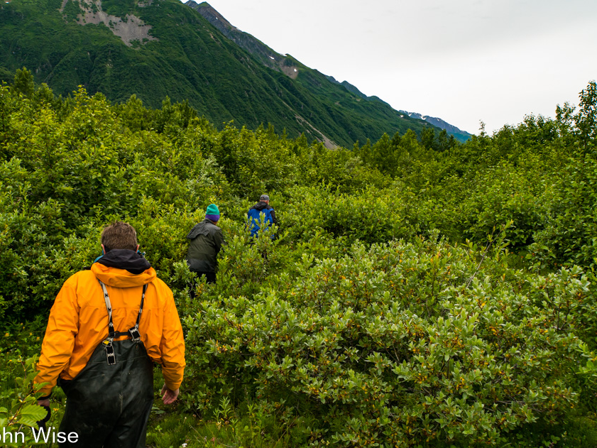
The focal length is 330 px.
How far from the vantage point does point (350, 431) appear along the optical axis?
3.40 metres

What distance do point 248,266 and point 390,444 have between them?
10.5ft

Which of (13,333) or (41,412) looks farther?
(13,333)

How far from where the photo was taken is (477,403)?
312 centimetres

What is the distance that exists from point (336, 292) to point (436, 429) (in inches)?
76.0

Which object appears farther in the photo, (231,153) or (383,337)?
(231,153)

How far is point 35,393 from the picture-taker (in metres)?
2.45

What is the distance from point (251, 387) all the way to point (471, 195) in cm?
1119

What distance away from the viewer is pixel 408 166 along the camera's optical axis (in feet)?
92.8

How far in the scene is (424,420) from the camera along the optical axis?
3326mm

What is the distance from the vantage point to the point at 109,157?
744 cm

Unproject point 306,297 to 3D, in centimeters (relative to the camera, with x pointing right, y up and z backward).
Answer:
(11, -103, -461)

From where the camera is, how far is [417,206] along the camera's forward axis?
34.1 feet

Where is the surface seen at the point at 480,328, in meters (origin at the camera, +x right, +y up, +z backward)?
(2.17, -1.24, -3.92)

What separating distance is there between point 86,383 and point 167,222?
4.59 meters

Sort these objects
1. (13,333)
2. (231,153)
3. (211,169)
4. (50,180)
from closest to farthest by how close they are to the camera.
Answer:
(13,333), (50,180), (211,169), (231,153)

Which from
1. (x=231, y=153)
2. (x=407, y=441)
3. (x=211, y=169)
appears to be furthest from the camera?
(x=231, y=153)

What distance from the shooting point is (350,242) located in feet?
29.0

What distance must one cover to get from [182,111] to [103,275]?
32.3 metres

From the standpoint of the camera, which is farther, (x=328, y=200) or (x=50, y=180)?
(x=328, y=200)

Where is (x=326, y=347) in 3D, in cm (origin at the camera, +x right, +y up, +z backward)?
(32, -140, -372)

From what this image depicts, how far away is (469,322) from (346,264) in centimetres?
180

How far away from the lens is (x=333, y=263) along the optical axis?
484 cm
